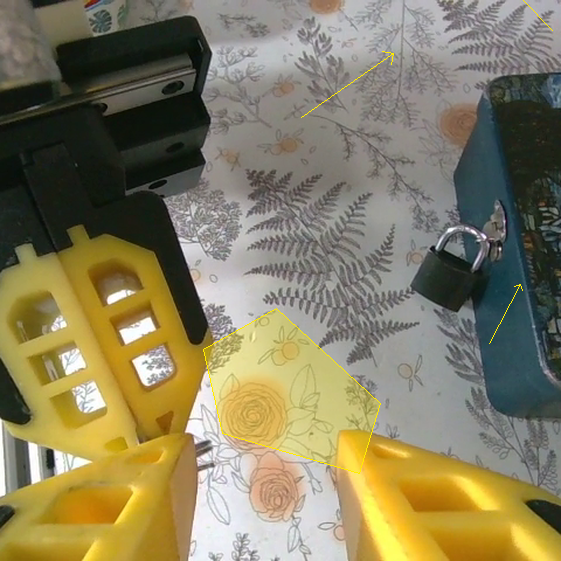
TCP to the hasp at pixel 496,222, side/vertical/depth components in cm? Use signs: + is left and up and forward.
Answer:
-11.8, +0.2, +14.8
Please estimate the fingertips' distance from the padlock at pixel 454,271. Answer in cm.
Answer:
19.6
